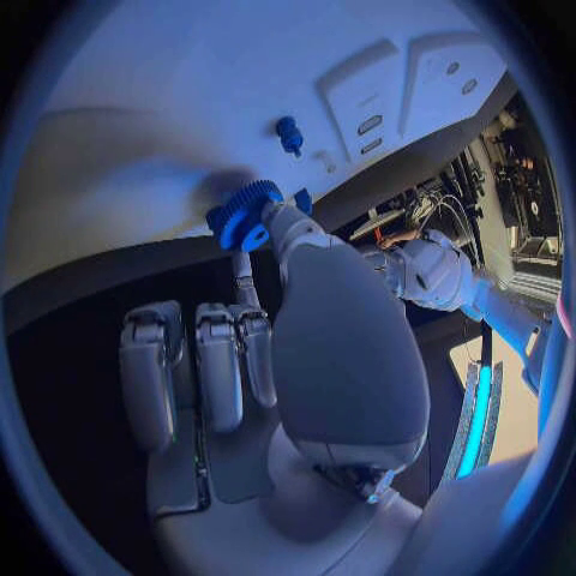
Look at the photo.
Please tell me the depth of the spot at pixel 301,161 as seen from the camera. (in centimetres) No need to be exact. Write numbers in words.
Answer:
thirteen centimetres
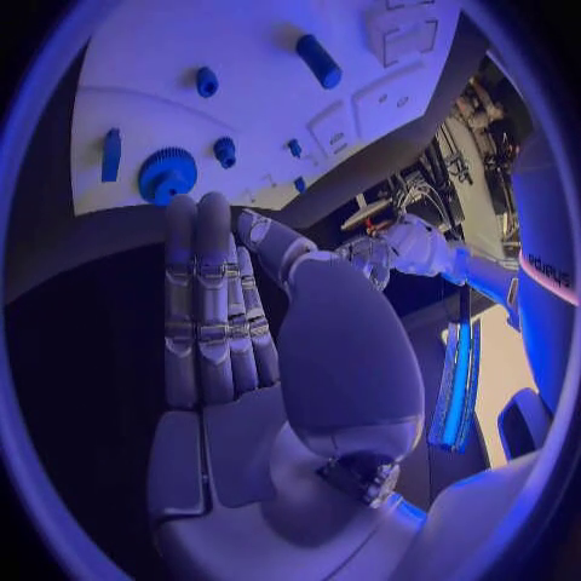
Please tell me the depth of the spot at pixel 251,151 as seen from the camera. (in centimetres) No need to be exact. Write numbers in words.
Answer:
seventeen centimetres
